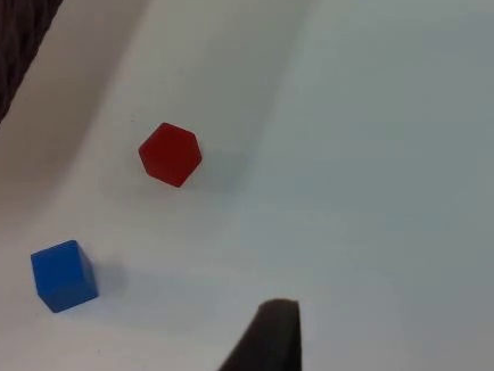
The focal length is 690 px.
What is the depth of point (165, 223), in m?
0.475
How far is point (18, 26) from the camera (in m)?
0.376
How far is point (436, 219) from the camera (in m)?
0.469
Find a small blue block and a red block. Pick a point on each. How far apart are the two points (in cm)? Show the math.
Small blue block: pixel (64, 274), depth ≈ 41.7 cm
Red block: pixel (170, 155), depth ≈ 47.9 cm
Difference in the image plane ≈ 8.6 cm
Depth difference = 47.9 - 41.7 = 6.2 cm
Straight-line distance = sqrt(difference in the image plane^2 + depth difference^2) = sqrt(8.6^2 + 6.2^2) = 10.6 cm
